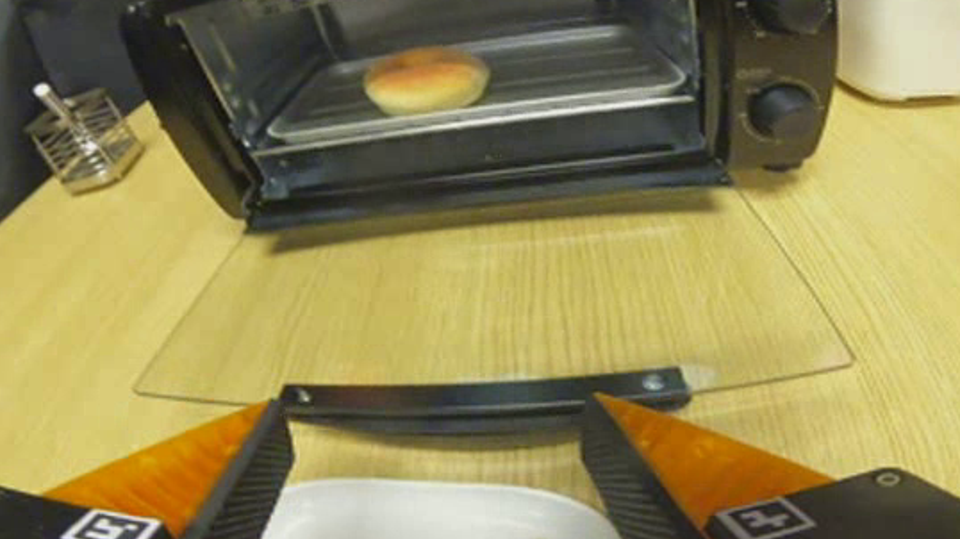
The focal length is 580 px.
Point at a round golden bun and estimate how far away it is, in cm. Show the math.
Position in the image: (427, 81)
Edge pixels: (365, 89), (490, 71)
Size in pixels = √((490 - 365)² + (89 - 71)²) = 126 px
Physical size ≈ 7.1 cm
Distance from the camera = focal length · physical size / size in pixels = 580 · 7.1 / 126 = 32.7 cm
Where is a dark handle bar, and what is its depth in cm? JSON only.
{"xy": [486, 395], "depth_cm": 20.0}
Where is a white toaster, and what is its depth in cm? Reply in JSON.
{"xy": [905, 15], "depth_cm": 27.0}
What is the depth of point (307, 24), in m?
0.417
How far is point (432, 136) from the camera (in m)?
0.302
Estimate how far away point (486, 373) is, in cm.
22.9
